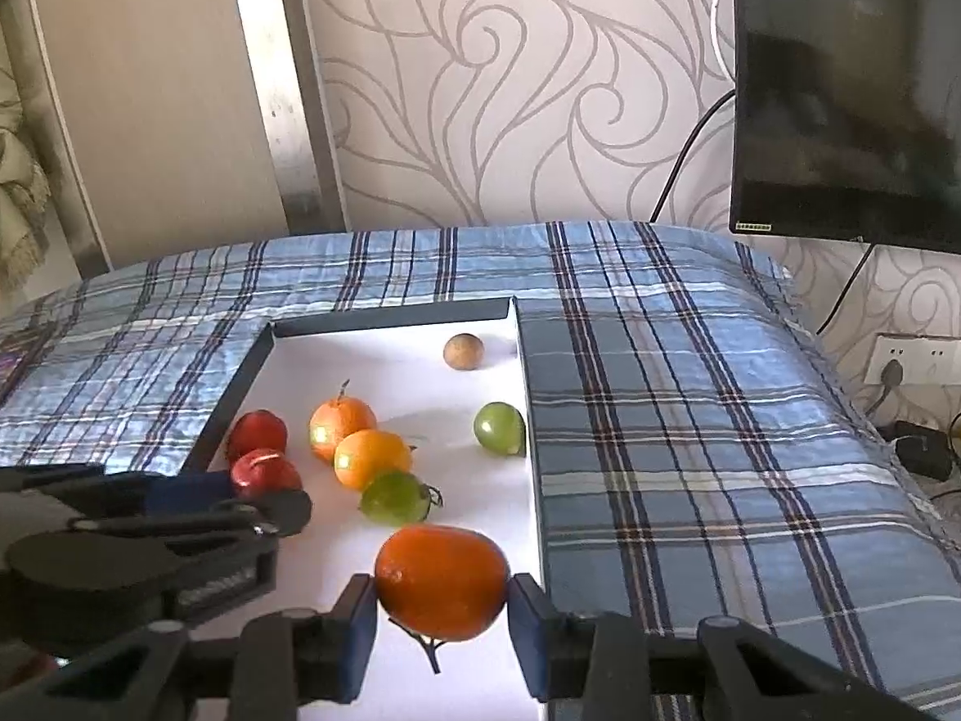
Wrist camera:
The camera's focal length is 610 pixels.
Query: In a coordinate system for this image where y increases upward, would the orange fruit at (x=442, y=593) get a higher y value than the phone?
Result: no
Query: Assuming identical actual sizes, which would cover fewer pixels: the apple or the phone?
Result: the phone
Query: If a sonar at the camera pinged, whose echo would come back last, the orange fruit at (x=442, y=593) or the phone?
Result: the phone
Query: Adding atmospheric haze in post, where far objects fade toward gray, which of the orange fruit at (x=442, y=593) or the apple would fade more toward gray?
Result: the apple
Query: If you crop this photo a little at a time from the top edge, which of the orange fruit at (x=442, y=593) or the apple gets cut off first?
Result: the apple
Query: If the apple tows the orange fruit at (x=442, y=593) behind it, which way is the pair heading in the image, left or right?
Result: left
